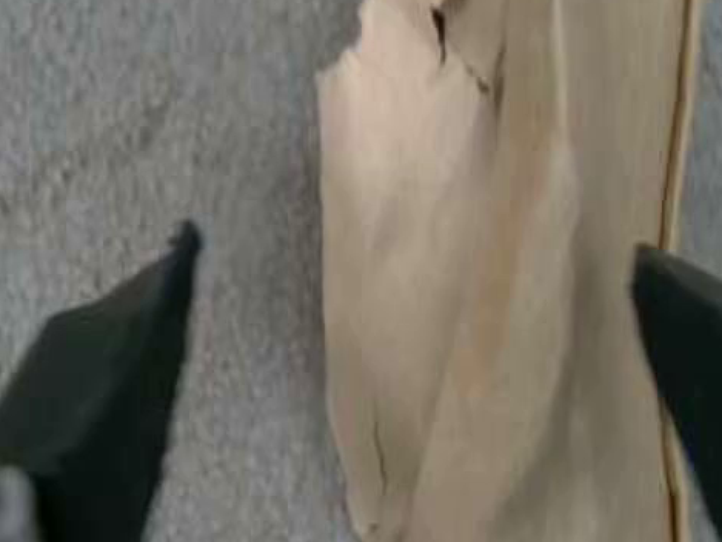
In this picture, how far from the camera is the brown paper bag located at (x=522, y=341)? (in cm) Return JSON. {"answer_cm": 11.4}
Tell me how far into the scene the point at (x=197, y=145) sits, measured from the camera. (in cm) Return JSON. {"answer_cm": 16.5}
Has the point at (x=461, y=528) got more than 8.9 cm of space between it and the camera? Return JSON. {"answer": true}
